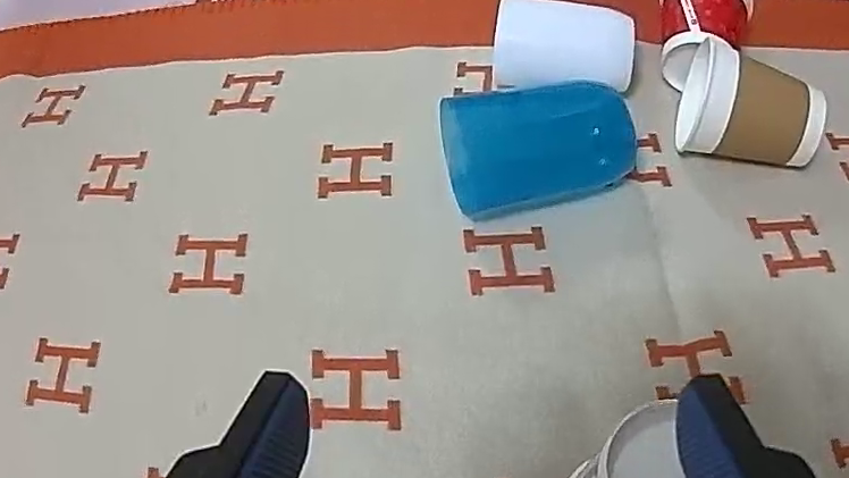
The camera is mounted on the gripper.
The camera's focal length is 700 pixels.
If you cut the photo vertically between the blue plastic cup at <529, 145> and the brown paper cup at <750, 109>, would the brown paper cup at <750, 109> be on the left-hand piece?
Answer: No.
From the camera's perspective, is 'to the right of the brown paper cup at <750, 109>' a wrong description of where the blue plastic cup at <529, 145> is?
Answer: Yes.
